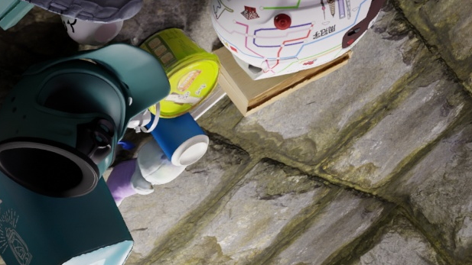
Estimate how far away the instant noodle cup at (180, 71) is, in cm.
120.8
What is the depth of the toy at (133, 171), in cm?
137.2
